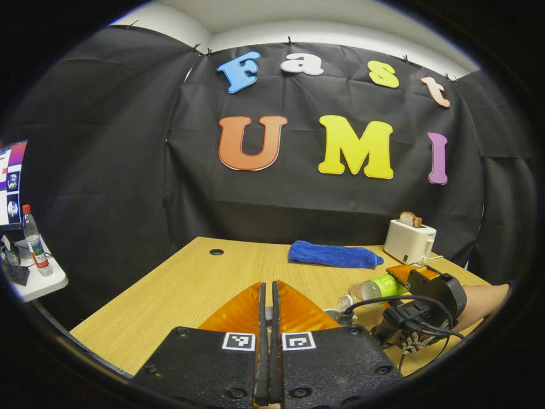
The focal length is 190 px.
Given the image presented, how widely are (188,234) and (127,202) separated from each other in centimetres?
33.7

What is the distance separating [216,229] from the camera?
2.599 feet

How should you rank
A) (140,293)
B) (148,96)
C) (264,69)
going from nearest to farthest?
(140,293)
(148,96)
(264,69)

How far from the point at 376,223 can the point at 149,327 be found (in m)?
0.855

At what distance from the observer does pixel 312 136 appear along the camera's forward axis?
0.721 metres

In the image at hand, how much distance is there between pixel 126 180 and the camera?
1.859 ft

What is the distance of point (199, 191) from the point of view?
767 mm

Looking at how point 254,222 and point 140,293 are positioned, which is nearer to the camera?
point 140,293

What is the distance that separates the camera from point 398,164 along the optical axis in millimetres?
660

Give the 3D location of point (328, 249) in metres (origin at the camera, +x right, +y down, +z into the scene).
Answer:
(0.205, 0.186, 0.629)

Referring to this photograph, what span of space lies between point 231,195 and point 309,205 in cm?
32.4

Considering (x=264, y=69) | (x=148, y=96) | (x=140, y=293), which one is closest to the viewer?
(x=140, y=293)

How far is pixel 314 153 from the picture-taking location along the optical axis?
723 mm

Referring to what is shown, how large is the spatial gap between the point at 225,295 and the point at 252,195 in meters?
0.473

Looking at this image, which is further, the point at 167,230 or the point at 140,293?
the point at 167,230

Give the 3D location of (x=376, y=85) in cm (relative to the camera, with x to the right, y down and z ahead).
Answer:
(54.5, -70.0, 63.9)

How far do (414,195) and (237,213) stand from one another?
2.662 feet

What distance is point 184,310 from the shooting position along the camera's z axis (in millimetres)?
284

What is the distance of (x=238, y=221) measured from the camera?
30.26 inches

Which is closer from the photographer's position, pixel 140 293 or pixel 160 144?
pixel 140 293

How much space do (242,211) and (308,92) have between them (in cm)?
70.3

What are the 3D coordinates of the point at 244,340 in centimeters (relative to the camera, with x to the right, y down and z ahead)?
(-1.2, 6.9, 6.0)

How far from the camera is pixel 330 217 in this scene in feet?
2.362
